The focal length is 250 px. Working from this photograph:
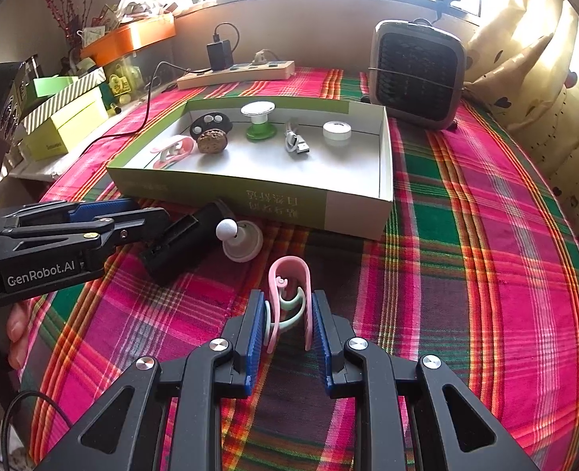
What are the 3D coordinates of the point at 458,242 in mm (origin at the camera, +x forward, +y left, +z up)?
(148, -124, -5)

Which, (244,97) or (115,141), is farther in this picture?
(115,141)

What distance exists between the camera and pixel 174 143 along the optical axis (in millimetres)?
209

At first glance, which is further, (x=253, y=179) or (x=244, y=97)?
(x=244, y=97)

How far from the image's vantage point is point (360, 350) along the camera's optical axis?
0.245 ft

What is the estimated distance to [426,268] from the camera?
0.138 metres

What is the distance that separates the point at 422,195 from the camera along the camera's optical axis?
18.0cm

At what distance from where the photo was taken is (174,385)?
6.1 cm

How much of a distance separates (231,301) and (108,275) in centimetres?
10.4

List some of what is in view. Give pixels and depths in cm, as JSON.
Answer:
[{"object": "black block", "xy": [183, 240], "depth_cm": 13.8}]

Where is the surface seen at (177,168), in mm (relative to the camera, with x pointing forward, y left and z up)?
(219, 110, 66)

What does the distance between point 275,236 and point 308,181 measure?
59 millimetres

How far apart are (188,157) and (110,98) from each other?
1.837 ft

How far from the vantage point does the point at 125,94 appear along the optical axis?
0.465m

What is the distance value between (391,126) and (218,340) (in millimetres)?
284

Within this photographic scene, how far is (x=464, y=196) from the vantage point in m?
0.177

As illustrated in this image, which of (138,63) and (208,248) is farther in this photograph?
(138,63)

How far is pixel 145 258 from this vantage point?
0.442 feet
